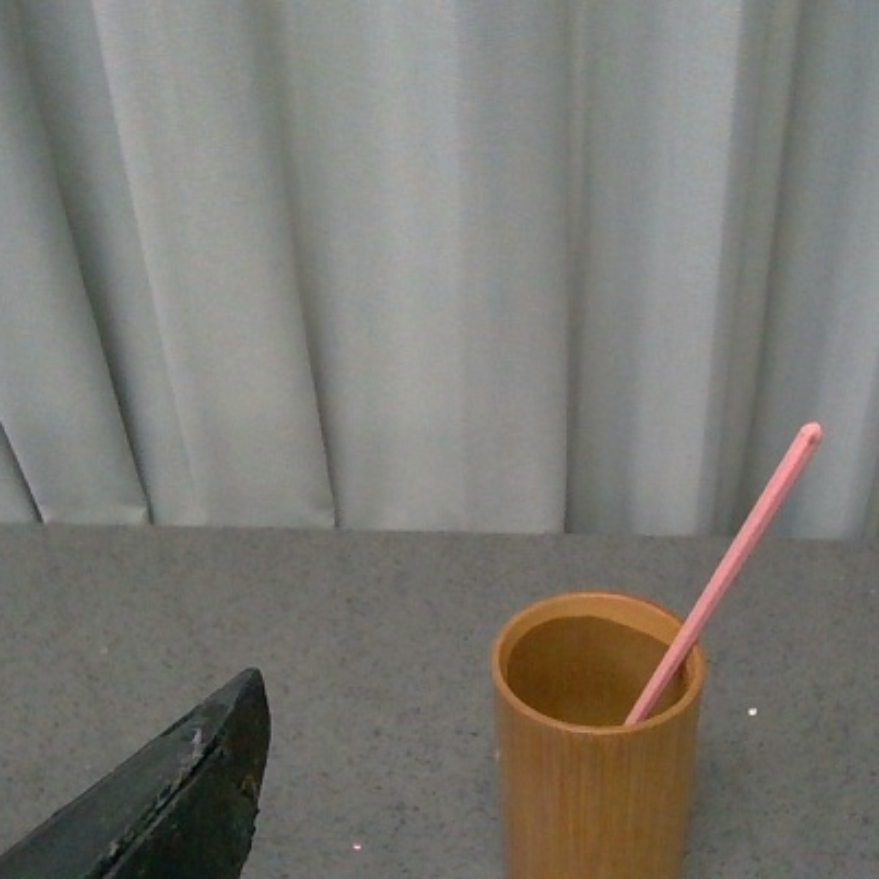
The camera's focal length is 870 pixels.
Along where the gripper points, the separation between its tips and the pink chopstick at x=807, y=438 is 0.189 meters.
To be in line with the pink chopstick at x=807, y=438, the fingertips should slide 0.082 meters to the right.
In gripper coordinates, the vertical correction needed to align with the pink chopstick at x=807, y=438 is 0.060 meters down.
